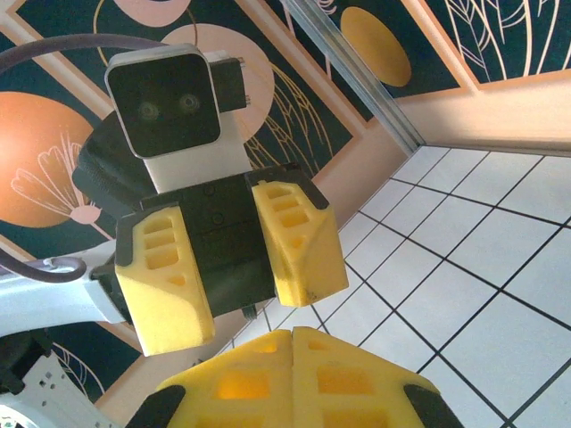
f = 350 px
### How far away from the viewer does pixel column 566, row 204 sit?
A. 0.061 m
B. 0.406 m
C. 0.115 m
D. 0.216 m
B.

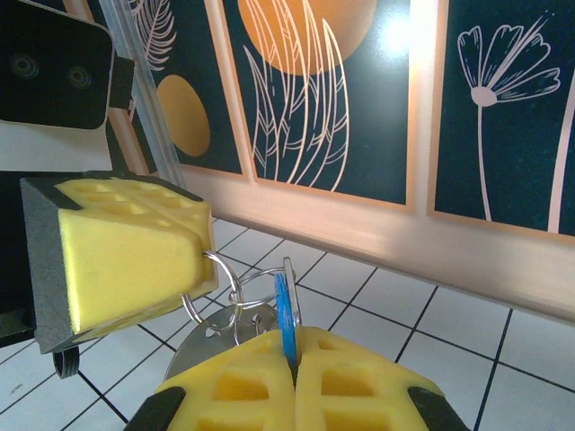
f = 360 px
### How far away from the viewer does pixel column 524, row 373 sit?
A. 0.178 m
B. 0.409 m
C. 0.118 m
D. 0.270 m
B.

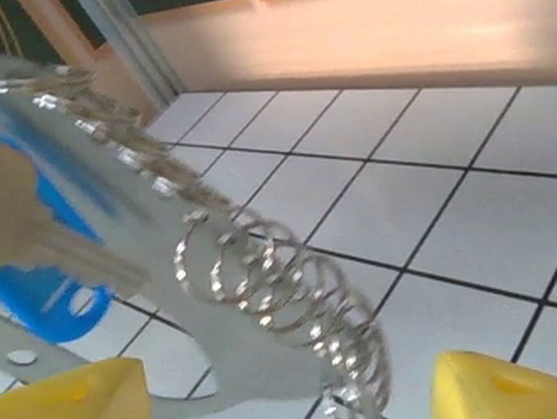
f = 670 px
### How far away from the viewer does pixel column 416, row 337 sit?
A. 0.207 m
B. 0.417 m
B.

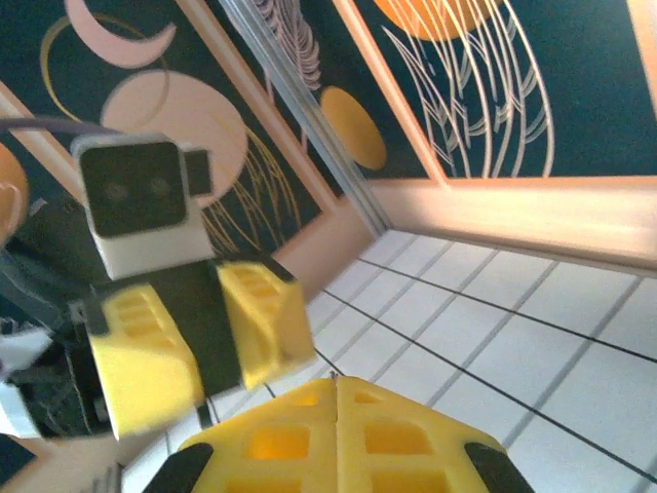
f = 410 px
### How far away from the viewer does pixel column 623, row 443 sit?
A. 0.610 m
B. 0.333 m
B.

